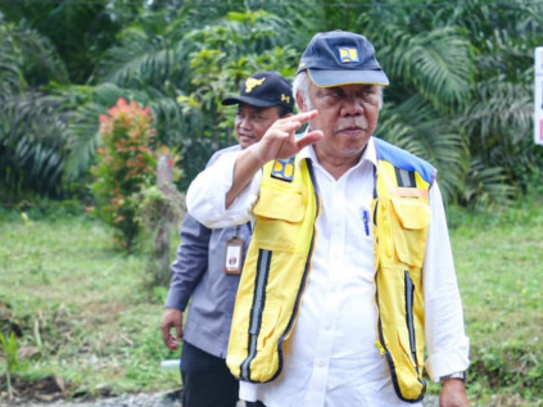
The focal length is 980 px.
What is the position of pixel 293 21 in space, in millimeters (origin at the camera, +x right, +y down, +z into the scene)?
(258, -2131, 11578)

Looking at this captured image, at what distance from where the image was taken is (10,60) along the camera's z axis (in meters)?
13.5

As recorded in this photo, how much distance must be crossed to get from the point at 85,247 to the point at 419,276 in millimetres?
9178

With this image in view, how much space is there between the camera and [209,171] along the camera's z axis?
9.16 feet

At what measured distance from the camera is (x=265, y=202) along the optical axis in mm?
2700

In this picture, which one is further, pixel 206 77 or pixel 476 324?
pixel 206 77

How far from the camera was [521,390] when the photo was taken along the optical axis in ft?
20.0

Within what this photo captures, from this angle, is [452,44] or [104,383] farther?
[452,44]

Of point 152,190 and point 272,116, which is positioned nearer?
point 272,116

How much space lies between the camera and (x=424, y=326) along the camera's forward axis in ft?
9.34

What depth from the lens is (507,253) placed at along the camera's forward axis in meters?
9.70

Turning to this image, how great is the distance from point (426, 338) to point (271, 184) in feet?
2.11

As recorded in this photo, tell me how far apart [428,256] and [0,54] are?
11.5 meters

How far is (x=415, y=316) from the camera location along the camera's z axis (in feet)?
9.08

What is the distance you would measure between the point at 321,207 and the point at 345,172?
13 centimetres

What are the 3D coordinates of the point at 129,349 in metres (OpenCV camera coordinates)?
(-1.07, 1.11, 7.48)

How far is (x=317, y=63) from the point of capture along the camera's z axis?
2.72 meters

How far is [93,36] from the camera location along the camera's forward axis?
1653 cm

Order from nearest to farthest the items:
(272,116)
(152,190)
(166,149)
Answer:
1. (272,116)
2. (152,190)
3. (166,149)

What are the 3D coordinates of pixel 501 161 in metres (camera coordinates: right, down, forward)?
(3.12, -0.58, 13.25)

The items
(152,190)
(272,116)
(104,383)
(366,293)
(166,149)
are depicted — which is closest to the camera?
(366,293)

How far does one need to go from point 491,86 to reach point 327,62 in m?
10.3

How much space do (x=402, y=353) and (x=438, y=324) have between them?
0.73 feet
